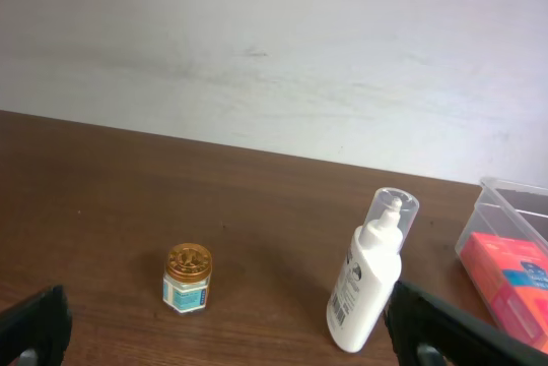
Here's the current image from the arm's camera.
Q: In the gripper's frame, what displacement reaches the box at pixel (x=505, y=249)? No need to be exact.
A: Right: 28cm, then down: 14cm, then forward: 20cm.
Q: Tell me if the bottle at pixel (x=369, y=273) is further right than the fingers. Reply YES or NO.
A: YES.
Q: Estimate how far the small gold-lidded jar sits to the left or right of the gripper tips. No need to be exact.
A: Left: 4cm.
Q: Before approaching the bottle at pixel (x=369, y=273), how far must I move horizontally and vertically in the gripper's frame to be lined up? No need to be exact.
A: Right: 10cm, then down: 9cm.
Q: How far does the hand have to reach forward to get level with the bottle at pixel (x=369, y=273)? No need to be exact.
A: 11cm.
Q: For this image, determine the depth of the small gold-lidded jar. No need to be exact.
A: 28cm.
